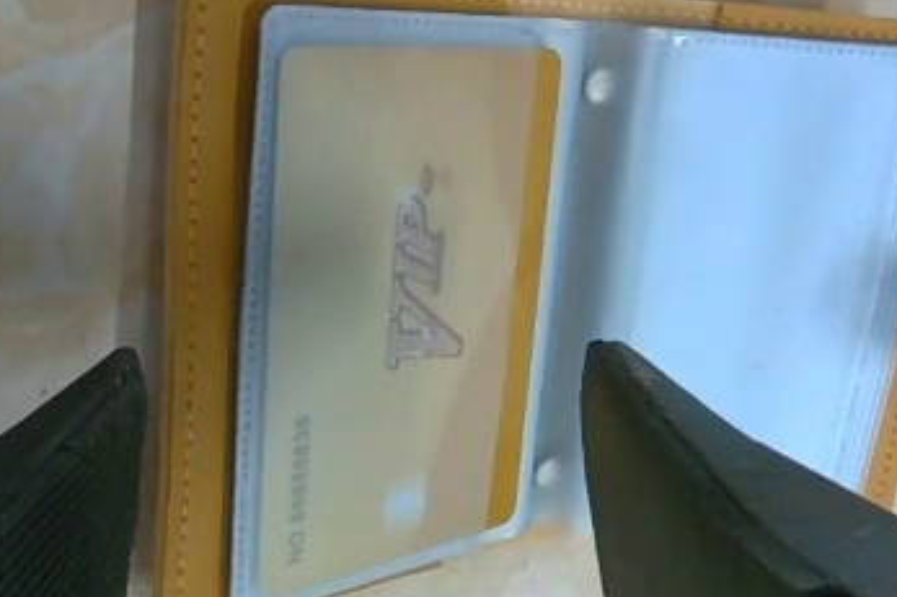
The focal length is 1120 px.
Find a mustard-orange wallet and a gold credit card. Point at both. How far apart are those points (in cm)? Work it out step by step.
Mustard-orange wallet: at (510, 171), depth ≈ 18.6 cm
Gold credit card: at (412, 122), depth ≈ 17.3 cm
Offset in the image plane ≈ 1.8 cm
Depth offset = 18.6 - 17.3 = 1.3 cm
Distance = √(offset in the image plane² + depth offset²) = √(1.8² + 1.3²) = 2.2 cm
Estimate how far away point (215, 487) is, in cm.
17.1
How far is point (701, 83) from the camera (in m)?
0.199
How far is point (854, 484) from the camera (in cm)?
26.1
